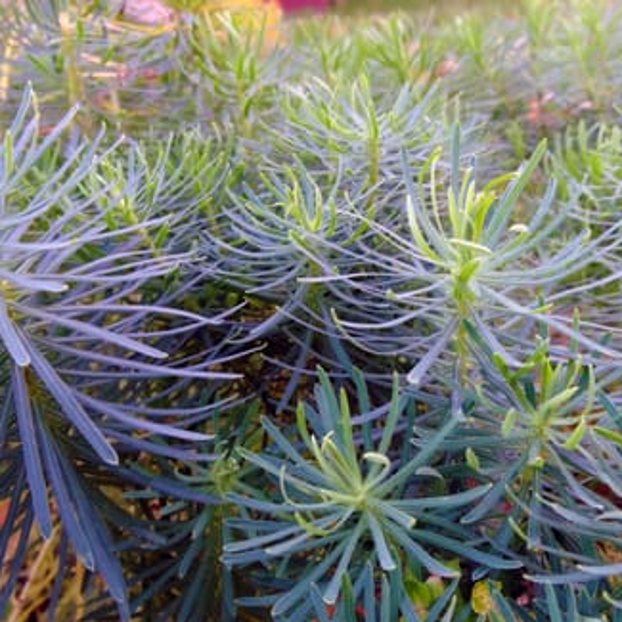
Side to side, the width of the rosette of leaves at [351, 504] is about 6.1 centimetres.
